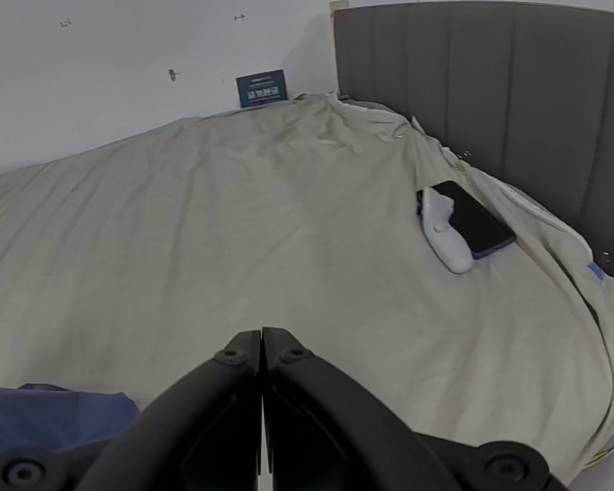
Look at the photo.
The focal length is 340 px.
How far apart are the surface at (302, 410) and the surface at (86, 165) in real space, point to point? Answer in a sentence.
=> That's roughly 1022 mm.
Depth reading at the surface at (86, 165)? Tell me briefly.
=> Maybe 834 mm.
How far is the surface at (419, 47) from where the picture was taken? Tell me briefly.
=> Around 598 mm.
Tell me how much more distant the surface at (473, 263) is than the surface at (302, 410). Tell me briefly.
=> Something like 330 mm.
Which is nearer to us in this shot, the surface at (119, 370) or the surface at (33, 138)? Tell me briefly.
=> Should be the surface at (119, 370).
